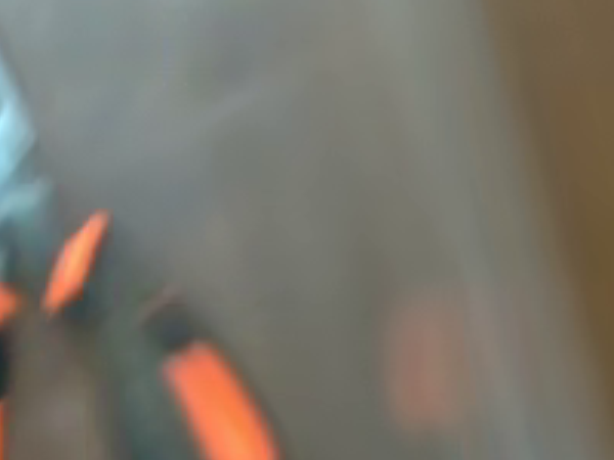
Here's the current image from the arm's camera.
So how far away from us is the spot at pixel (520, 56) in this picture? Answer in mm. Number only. 223
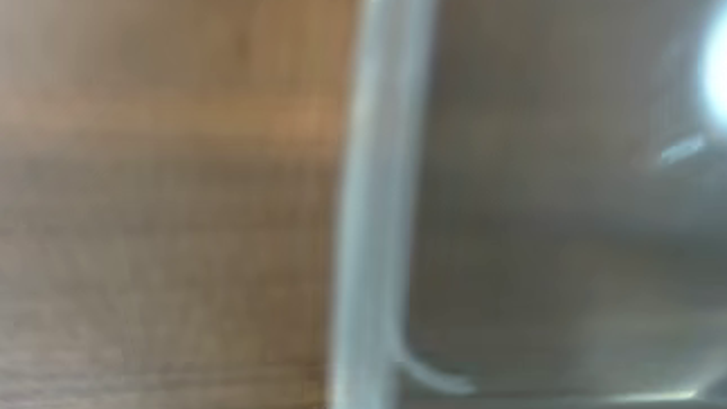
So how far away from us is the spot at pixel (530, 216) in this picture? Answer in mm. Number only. 193
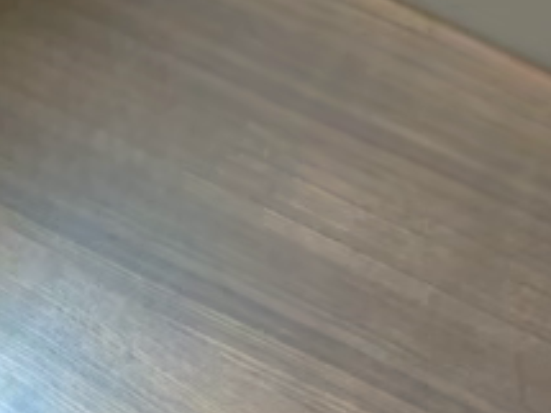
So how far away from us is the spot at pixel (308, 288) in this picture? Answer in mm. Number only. 485
